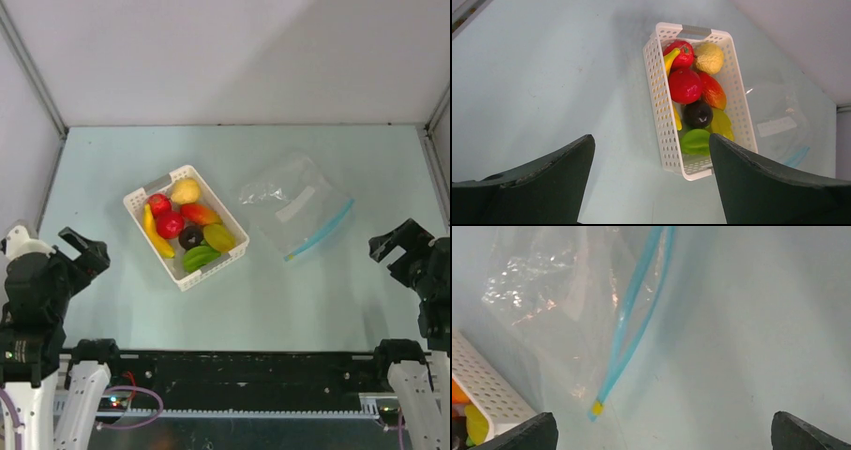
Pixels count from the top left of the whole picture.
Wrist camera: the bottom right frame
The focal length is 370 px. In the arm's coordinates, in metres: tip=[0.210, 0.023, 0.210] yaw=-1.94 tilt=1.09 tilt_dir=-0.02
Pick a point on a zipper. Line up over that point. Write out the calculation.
Zipper: at (641, 291)
Spot straight below the gripper: (791, 416)
Offset right in the picture ≈ -0.153 m
Offset up in the picture ≈ 0.136 m
Picture right, in the arm's axes = (cos(yaw), sin(yaw)) = (cos(-1.94), sin(-1.94)) = (-0.361, -0.933)
Picture up, in the arm's axes = (-sin(yaw), cos(yaw)) = (0.933, -0.361)
Move = offset right × picture right + offset up × picture up = -0.153 × (-0.361, -0.933) + 0.136 × (0.933, -0.361) = (0.182, 0.094) m
New position = tip + move = (0.210, 0.023) + (0.182, 0.094) = (0.392, 0.117) m
Length of the move = √(0.182² + 0.094²) = 0.205 m
Lined up before moving (within 0.02 m)? 0.205 ≥ 0.02, so no
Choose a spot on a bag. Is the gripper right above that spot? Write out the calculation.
Bag: at (555, 272)
Spot straight below the gripper: (791, 416)
Offset right in the picture ≈ -0.288 m
Offset up in the picture ≈ 0.184 m
Picture right, in the arm's axes = (cos(yaw), sin(yaw)) = (cos(-1.94), sin(-1.94)) = (-0.361, -0.933)
Picture up, in the arm's axes = (-sin(yaw), cos(yaw)) = (0.933, -0.361)
Move = offset right × picture right + offset up × picture up = -0.288 × (-0.361, -0.933) + 0.184 × (0.933, -0.361) = (0.276, 0.202) m
New position = tip + move = (0.210, 0.023) + (0.276, 0.202) = (0.486, 0.225) m
Length of the move = √(0.276² + 0.202²) = 0.342 m
Lined up (within 0.02 m)? 0.342 ≥ 0.02, so no
